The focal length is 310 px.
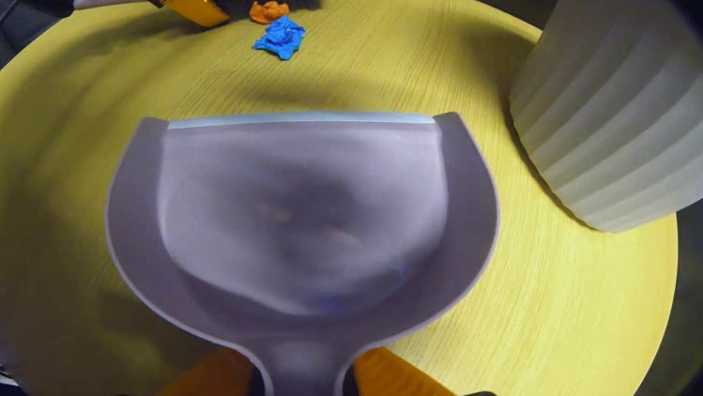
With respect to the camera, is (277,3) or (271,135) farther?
(277,3)

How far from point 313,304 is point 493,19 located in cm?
42.3

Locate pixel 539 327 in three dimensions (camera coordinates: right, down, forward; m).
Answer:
(0.124, 0.089, 0.146)

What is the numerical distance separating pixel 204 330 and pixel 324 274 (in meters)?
0.068

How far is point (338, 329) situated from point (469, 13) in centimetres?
40.5

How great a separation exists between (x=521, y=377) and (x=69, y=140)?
386 mm

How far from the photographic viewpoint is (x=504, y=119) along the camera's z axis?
0.209 metres

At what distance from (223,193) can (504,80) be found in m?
0.260

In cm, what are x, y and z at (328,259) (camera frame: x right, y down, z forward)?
(-1.1, 3.6, 15.3)

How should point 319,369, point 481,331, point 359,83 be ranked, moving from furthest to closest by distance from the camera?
point 359,83, point 481,331, point 319,369

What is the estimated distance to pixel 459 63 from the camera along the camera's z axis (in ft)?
0.764

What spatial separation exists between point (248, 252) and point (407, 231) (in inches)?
3.44

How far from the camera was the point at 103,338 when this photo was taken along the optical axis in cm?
11.6

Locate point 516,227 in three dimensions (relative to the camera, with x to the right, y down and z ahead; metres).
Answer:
(0.107, 0.020, 0.171)

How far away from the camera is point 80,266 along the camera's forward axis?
0.425ft

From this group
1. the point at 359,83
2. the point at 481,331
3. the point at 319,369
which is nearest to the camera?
the point at 319,369

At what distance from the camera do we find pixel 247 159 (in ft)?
0.529

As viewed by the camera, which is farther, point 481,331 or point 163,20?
point 163,20

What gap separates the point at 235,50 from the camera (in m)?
0.209

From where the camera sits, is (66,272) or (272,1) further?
(272,1)

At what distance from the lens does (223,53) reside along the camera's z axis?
0.206m

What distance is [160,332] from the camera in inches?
4.93

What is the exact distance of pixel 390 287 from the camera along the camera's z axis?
0.151 m
